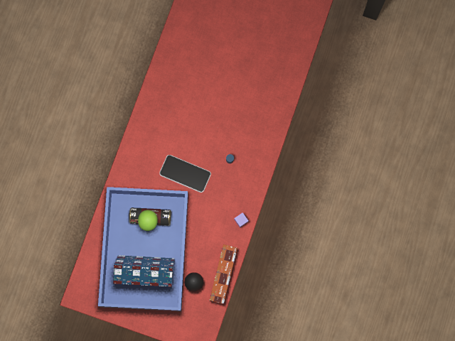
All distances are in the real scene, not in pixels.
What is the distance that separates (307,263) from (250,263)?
222 millimetres

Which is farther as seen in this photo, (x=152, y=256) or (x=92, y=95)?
(x=92, y=95)

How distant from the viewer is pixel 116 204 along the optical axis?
341.9cm

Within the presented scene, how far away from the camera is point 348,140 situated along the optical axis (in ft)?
13.692

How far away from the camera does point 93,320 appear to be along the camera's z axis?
4034 mm

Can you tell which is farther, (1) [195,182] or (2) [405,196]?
(2) [405,196]

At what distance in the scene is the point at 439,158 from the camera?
13.660 ft

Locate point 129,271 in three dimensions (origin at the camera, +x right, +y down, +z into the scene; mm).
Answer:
(-307, 316, 3267)

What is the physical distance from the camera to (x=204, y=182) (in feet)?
11.254

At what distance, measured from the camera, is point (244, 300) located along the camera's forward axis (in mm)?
4053

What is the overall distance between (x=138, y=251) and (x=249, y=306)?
0.802 m

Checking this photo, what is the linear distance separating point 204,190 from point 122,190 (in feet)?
0.889

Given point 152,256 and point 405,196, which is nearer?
point 152,256

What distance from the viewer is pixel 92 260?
11.116 ft

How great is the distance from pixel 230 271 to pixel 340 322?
0.855 m

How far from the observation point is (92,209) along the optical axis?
4.113m

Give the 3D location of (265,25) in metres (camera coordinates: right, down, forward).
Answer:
(0.129, -0.492, 3.539)
